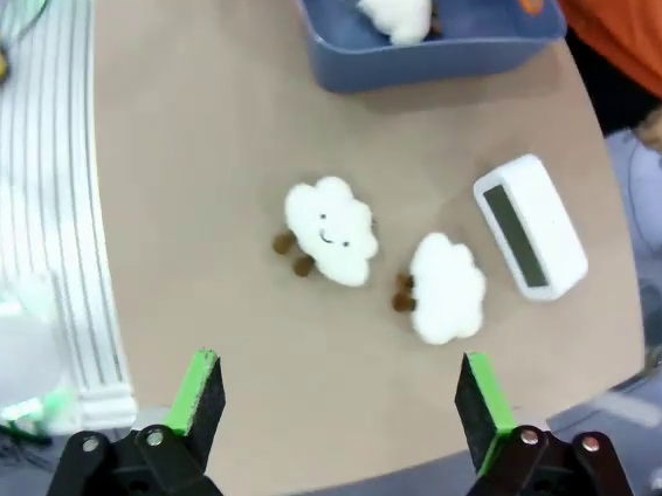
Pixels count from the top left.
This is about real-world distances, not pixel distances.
how far between pixel column 491, row 263 and pixel column 333, row 193
Answer: Approximately 18.4 centimeters.
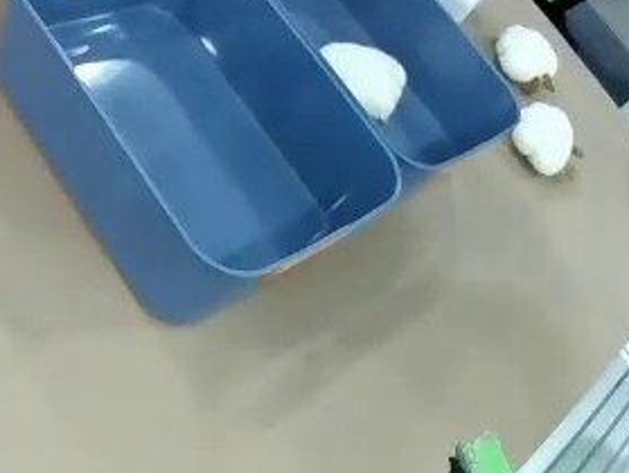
how far between pixel column 147, row 206 and pixel column 84, row 201
Answer: Approximately 7.4 centimeters.
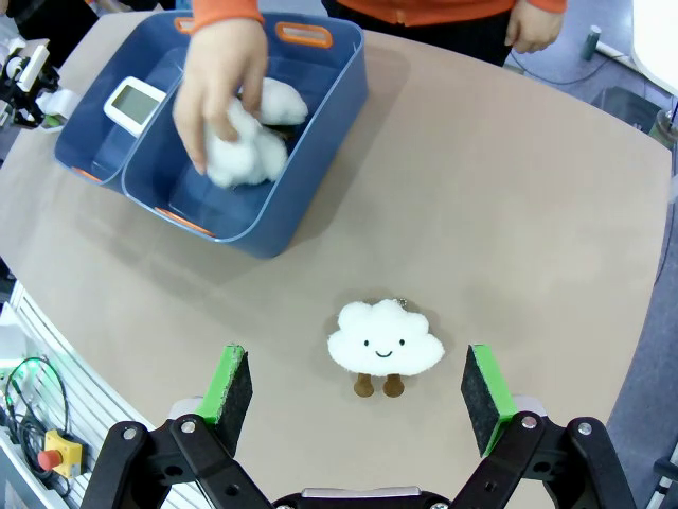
how far between pixel column 82, row 136 and pixel column 107, row 326
Answer: Approximately 29.7 centimeters.
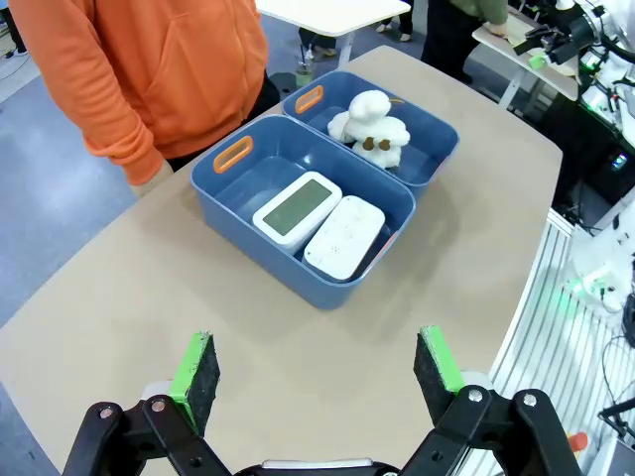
how far between pixel column 556, row 245 and pixel column 373, row 139
Answer: Approximately 61.9 centimeters.
